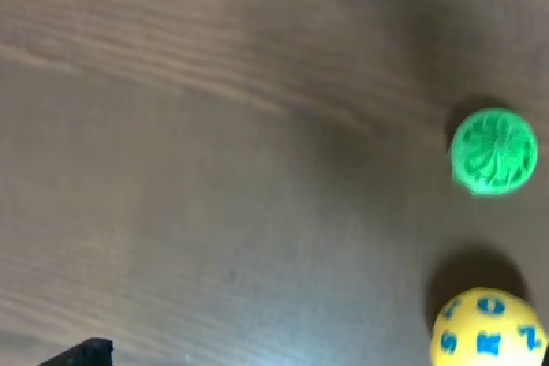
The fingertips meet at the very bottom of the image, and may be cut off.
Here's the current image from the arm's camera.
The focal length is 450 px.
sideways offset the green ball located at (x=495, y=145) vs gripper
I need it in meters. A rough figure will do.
Right by 0.11 meters

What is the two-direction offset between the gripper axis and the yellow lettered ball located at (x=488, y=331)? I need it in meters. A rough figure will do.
Right by 0.09 meters; down by 0.08 meters

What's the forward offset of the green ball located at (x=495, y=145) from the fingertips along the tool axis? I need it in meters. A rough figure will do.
0.19 meters

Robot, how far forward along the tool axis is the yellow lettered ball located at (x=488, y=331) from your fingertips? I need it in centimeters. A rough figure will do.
10 centimeters

